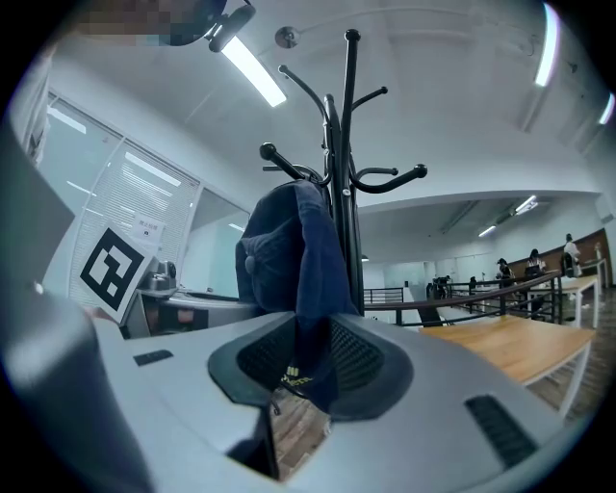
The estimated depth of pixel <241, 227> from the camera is 2.337 m.
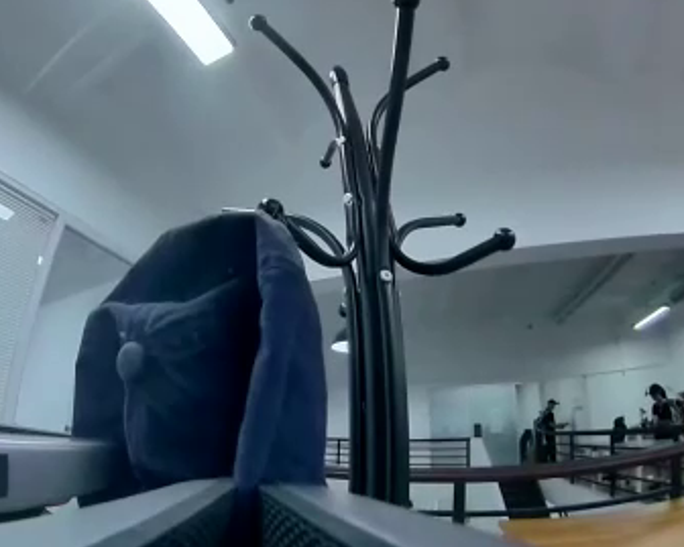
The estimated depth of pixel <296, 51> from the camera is 0.381 m.
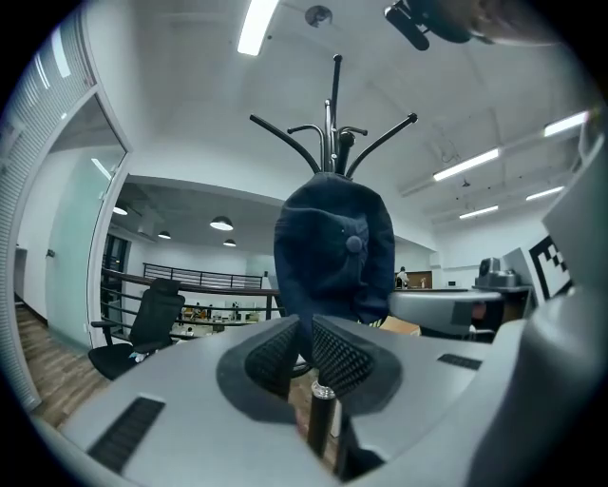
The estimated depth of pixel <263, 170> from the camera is 1.815 m.
